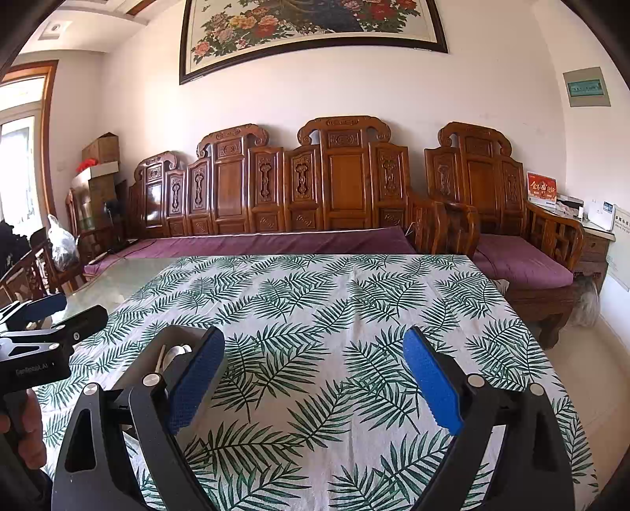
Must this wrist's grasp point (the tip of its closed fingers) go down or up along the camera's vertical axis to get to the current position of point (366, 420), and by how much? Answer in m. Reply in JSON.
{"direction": "down", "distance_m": 0.152}

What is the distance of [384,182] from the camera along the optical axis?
1.225 m

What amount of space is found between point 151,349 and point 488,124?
1812mm

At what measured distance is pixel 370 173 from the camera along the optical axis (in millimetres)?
1225

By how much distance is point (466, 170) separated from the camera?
43.50 inches

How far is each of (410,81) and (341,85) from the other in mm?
413

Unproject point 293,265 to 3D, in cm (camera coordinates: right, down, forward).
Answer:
(-5.5, -0.1, 67.1)

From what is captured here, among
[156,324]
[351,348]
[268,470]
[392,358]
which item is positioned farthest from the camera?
[156,324]

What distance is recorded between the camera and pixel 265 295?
0.534 meters

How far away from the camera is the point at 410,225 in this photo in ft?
3.653

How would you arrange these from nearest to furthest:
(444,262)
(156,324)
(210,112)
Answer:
(156,324) < (444,262) < (210,112)

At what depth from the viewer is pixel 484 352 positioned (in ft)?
1.002

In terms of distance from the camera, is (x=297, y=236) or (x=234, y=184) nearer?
(x=297, y=236)

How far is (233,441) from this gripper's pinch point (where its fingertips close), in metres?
0.220

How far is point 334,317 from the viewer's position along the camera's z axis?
0.445 metres

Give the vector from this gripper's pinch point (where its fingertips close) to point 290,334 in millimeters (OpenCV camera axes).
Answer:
(-41, 84, 279)

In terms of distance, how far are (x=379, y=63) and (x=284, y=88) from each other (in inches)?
23.66

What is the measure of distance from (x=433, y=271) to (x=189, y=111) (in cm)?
177.8

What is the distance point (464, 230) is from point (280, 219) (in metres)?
0.971

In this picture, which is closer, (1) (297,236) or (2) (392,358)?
(2) (392,358)

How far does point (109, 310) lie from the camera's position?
485 mm

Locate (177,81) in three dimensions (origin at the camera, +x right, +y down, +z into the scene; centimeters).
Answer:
(-101.2, -137.2, 119.8)

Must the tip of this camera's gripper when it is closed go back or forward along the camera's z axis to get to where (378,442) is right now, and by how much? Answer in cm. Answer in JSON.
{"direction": "forward", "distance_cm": 8.6}

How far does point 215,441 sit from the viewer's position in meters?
0.220

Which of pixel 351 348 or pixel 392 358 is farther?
pixel 351 348

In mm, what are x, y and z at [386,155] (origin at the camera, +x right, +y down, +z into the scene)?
(399, -600, 1190)

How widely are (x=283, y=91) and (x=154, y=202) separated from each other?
4.057 ft
